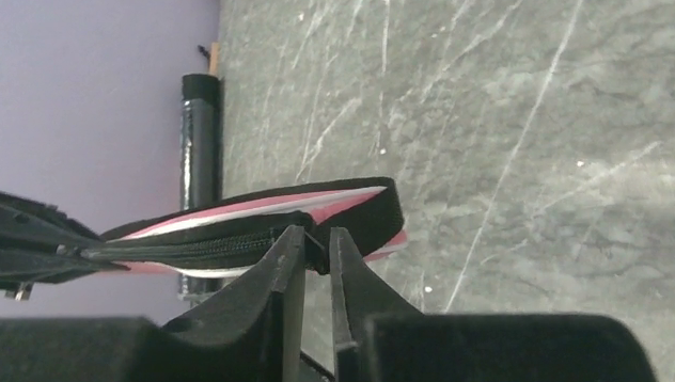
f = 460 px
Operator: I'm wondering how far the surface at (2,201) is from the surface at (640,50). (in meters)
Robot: 0.452m or so.
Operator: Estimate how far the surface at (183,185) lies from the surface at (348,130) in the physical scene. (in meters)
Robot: 0.413m or so.
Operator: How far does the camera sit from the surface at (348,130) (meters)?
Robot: 0.517m, roughly.
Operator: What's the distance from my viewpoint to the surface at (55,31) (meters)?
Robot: Roughly 0.765m.
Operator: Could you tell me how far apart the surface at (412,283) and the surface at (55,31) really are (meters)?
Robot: Just about 0.733m.
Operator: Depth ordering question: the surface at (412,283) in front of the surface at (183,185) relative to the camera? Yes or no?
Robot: Yes.
